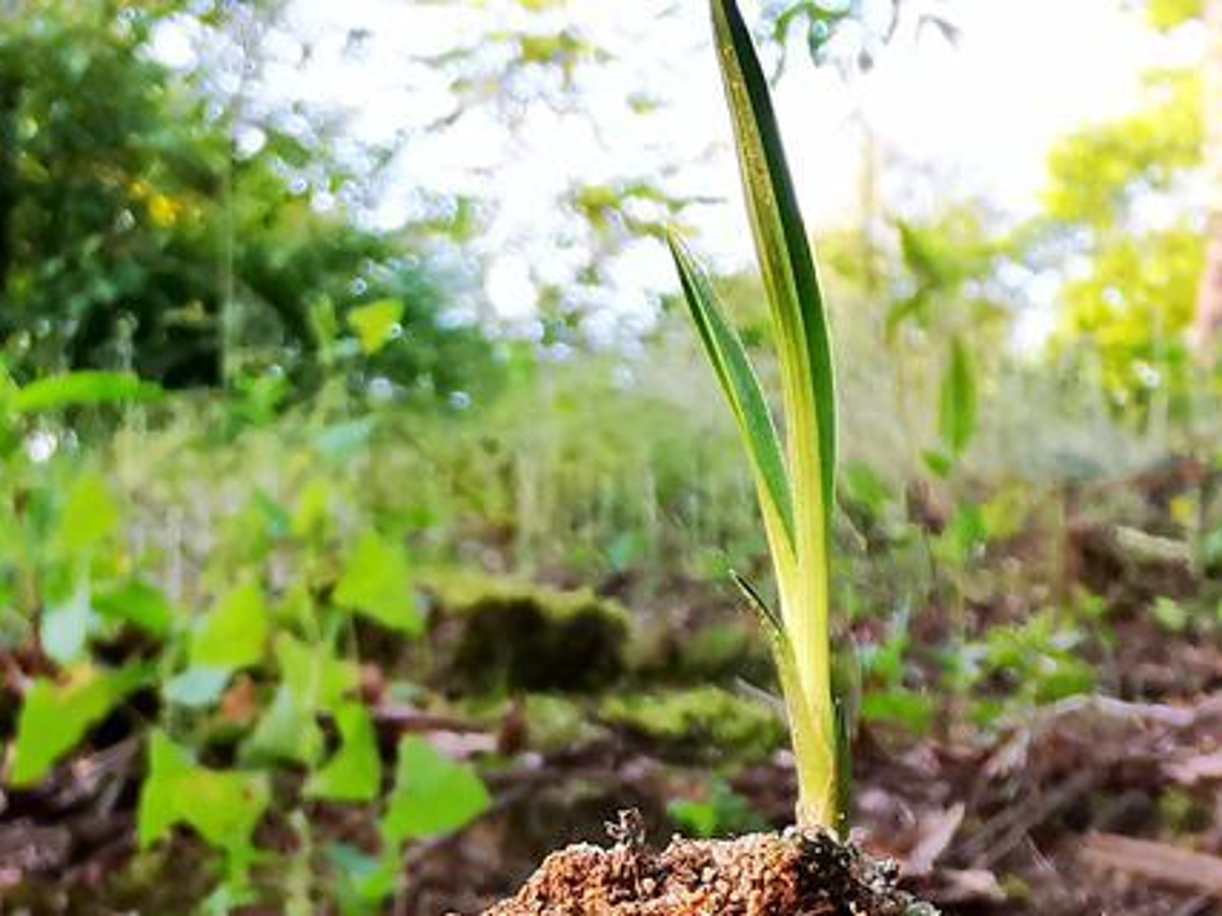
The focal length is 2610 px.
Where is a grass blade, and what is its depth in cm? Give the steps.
Position in the image: (739, 393)
Endpoints: (676, 236), (794, 545)
Size in the image = sqrt((794 - 676)**2 + (545 - 236)**2) = 331 px
Real size ~ 4.0 cm
Distance from the camera = focal length * real size / size in the image = 2610 * 4.0 / 331 = 31.5 cm
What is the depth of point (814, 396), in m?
0.31
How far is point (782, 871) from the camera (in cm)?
29.4
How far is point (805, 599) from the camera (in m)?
0.31
